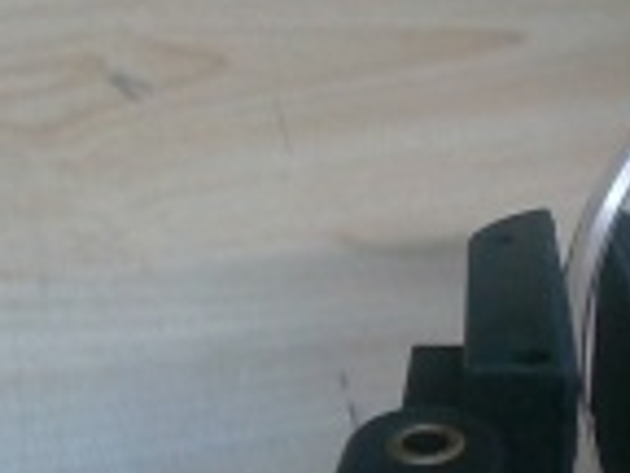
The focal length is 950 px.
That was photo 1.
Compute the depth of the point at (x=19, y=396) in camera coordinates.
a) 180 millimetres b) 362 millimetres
a
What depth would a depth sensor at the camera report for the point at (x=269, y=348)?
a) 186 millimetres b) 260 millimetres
a
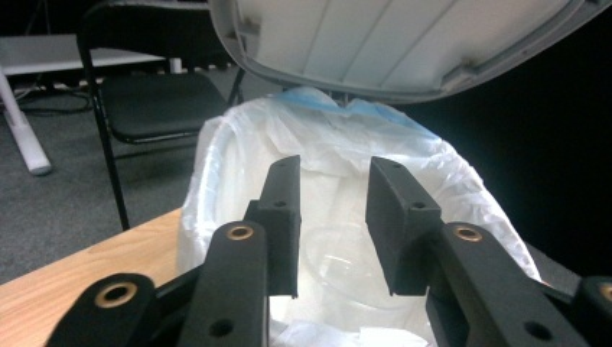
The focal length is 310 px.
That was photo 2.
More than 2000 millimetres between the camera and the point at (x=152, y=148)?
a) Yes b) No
b
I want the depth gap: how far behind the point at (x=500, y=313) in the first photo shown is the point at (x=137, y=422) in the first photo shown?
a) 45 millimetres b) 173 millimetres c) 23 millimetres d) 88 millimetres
d
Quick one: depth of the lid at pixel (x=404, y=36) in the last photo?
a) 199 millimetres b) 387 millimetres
a
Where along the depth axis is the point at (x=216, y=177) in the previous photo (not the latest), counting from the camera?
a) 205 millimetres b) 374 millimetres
a
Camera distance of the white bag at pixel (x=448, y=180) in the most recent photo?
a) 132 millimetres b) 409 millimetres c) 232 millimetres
c
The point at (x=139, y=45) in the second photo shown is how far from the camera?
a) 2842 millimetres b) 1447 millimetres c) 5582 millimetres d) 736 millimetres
d
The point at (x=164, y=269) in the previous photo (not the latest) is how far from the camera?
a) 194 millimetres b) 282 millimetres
a
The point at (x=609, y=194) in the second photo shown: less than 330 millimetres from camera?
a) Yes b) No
b
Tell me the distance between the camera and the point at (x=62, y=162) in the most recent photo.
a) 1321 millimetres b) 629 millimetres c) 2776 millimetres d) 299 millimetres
a
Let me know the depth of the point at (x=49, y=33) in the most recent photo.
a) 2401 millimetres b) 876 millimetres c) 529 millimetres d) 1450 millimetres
d
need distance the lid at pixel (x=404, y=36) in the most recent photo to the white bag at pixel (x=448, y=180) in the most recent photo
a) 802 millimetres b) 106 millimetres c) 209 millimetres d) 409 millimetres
b
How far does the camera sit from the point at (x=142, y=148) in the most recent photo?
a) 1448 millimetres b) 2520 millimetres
a
